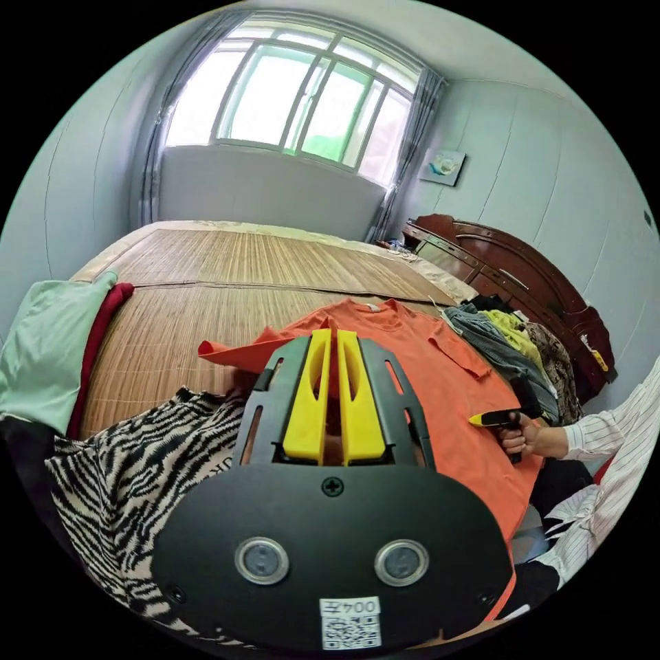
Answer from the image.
Of the spot at pixel (410,214) and the spot at pixel (490,236), the one with the larger depth is the spot at pixel (410,214).
The 3D distance between the spot at pixel (490,236) and the spot at pixel (410,214) comes to 1.09 m.
Weighing the spot at pixel (379,408) against the spot at pixel (258,219) for camera distance, the nearer is the spot at pixel (379,408).
Between the spot at pixel (350,223) and the spot at pixel (473,290), the more distant from the lens is the spot at pixel (350,223).
The spot at pixel (180,214) has a depth from the camera of 1.33 m.
The Euclidean distance from the spot at pixel (350,223) to the spot at pixel (258,219) measures 1.06 m.
The distance from the spot at pixel (180,214) to the spot at pixel (473,290) is 2.74 m.
